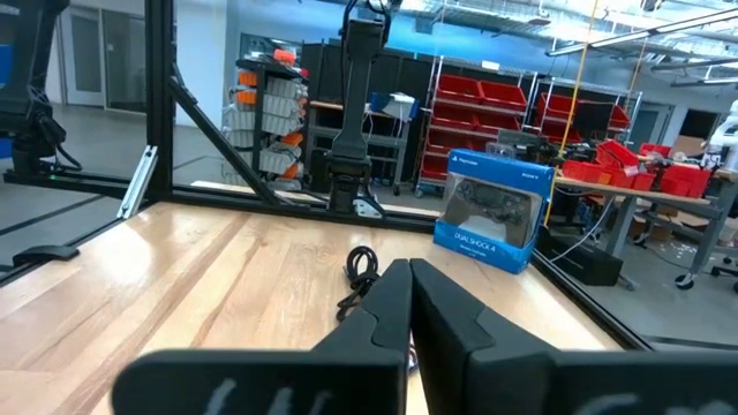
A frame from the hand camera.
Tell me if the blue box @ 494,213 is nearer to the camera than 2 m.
yes
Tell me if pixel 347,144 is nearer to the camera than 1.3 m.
yes
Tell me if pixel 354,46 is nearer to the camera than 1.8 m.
yes
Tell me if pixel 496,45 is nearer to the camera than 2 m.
no
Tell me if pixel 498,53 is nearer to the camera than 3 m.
no
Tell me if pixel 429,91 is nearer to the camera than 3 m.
no
